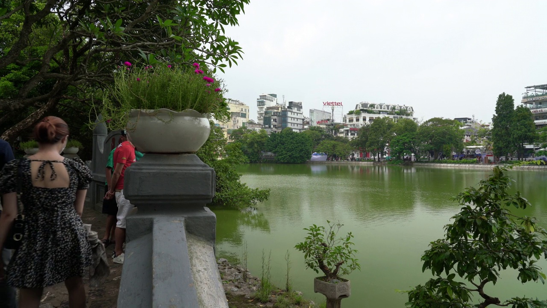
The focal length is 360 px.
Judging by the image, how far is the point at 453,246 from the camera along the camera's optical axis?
2.55 metres

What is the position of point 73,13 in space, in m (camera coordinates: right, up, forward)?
(-2.79, 1.96, 5.00)

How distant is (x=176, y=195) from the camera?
143cm

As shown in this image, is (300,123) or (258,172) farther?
(300,123)

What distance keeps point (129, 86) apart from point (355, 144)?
158 ft

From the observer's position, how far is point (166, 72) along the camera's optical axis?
167 cm

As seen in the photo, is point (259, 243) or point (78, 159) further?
point (259, 243)

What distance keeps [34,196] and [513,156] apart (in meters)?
43.7

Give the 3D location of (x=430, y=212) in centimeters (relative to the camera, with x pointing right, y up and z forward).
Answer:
(453, -168, 1029)

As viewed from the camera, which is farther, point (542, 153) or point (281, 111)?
point (281, 111)

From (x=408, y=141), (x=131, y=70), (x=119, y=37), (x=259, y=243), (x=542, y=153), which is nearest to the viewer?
(x=131, y=70)

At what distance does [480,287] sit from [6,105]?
487 cm

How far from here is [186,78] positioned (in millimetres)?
1616

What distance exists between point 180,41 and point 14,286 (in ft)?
11.3

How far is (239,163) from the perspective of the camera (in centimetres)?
992

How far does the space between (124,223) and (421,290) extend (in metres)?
2.24

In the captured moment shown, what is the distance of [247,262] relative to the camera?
5.62 m

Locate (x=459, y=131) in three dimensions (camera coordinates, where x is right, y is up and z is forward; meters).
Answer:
(21.08, 2.60, 40.59)

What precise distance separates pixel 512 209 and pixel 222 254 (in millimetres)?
7951

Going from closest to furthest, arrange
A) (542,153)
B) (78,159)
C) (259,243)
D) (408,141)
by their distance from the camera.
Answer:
(78,159), (259,243), (542,153), (408,141)

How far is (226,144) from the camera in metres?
9.73

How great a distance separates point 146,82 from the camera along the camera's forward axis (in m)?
1.60

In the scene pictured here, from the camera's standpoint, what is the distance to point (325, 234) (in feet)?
23.6
